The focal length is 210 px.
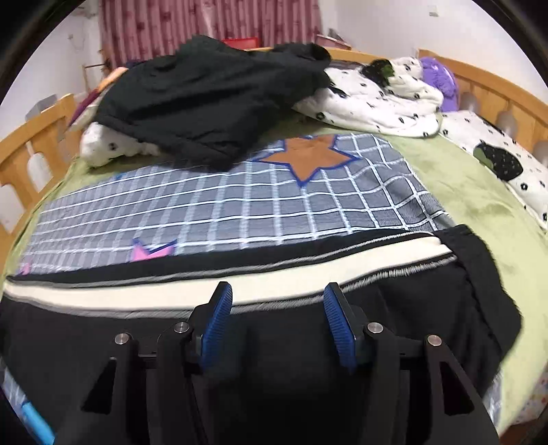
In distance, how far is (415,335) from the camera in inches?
4.61

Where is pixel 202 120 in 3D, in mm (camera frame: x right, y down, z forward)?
(-138, -207, 331)

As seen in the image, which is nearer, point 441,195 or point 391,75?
point 441,195

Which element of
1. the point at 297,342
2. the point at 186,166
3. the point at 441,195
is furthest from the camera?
the point at 186,166

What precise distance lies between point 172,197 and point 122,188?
0.556 ft

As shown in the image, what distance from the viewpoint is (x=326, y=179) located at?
32.6cm

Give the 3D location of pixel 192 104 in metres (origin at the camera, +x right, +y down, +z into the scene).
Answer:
(-0.165, -0.250, 0.330)

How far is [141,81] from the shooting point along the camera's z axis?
324 mm

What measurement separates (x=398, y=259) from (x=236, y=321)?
14.8 cm

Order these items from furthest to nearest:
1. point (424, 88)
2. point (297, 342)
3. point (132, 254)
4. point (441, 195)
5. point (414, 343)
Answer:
point (424, 88) → point (441, 195) → point (132, 254) → point (297, 342) → point (414, 343)

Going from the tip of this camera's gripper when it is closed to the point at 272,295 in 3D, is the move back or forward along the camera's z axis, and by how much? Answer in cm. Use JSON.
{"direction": "forward", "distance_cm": 5.0}

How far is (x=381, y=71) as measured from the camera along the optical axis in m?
0.591

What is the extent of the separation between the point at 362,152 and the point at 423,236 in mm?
233

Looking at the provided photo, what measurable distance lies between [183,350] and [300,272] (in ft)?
0.451

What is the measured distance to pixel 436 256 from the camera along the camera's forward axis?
14.6 cm

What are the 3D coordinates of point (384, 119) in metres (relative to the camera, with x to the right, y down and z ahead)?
(0.306, -0.328, 0.488)

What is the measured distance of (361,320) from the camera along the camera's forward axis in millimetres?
82

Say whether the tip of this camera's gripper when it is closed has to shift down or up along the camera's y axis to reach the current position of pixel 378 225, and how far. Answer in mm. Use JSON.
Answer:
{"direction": "up", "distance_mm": 46}

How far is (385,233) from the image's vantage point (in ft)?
0.616

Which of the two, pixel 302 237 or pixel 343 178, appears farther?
pixel 343 178

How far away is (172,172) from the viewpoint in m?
0.375

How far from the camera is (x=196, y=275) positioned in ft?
0.648

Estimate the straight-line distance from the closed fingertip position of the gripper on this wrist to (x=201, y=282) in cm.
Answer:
9.9

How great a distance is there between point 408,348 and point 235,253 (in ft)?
0.578

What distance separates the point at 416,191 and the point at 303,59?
1.619 ft

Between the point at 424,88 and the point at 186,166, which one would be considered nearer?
the point at 186,166

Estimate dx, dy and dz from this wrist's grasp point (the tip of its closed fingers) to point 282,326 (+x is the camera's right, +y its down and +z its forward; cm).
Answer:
(0.2, 3.8, 2.9)
